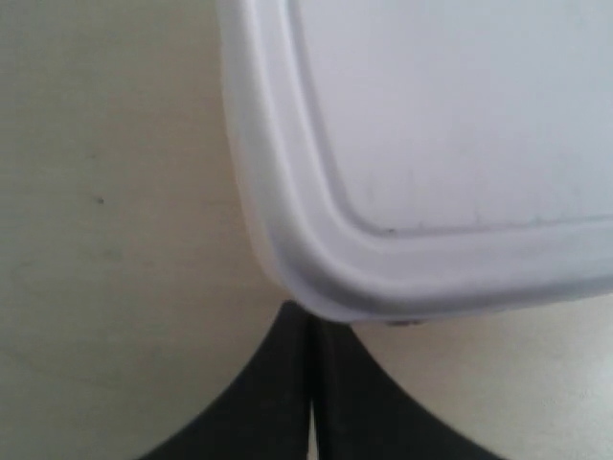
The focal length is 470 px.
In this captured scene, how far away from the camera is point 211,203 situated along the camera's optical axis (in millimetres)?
152

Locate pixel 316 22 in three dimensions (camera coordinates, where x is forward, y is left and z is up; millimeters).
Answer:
(175, -4, 69)

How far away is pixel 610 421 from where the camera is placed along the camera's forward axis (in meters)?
0.168

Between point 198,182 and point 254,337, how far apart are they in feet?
0.171

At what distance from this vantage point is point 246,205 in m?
0.155

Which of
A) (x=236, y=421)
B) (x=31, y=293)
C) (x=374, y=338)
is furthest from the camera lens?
(x=374, y=338)

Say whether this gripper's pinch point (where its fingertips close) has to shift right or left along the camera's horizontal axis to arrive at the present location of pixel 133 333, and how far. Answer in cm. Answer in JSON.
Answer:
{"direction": "left", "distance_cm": 5.1}

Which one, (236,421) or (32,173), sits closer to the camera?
(236,421)

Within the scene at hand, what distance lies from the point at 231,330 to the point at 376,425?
0.278 ft

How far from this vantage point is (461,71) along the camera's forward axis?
0.611 feet

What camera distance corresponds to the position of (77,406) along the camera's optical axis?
129 mm

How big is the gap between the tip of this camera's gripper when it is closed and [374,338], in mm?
42

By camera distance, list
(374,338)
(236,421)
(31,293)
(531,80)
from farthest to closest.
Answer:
(531,80) → (374,338) → (31,293) → (236,421)

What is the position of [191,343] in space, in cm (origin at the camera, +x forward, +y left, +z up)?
(14.0, 3.4, -4.0)

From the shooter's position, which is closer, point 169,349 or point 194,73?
point 169,349

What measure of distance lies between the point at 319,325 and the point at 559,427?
0.381 ft

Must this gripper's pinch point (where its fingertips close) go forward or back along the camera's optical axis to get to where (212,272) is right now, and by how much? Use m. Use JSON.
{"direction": "forward", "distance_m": 0.027}

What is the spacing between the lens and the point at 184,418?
135mm

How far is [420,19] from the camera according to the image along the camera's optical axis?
187 mm

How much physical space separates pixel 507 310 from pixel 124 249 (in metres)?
0.131

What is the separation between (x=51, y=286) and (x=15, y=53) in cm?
7.4

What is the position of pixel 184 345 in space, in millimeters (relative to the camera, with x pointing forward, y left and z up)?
(139, 35, -40)

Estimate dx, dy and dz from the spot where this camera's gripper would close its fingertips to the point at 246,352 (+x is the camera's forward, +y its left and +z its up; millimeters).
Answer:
(24, 19, -12)

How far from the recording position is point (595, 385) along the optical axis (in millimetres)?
170

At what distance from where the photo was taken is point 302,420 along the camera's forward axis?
69 millimetres

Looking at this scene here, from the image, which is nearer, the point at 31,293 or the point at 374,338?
the point at 31,293
